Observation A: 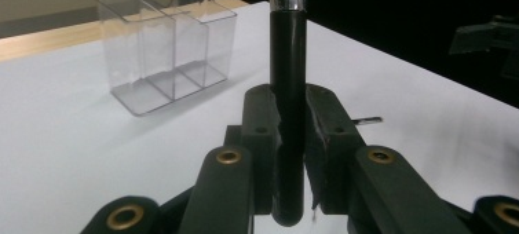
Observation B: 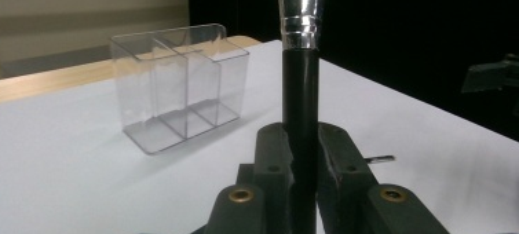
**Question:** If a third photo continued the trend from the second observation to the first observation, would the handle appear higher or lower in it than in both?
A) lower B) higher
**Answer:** B

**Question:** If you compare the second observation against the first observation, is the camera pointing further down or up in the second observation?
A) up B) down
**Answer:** A

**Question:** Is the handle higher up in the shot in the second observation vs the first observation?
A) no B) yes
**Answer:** A

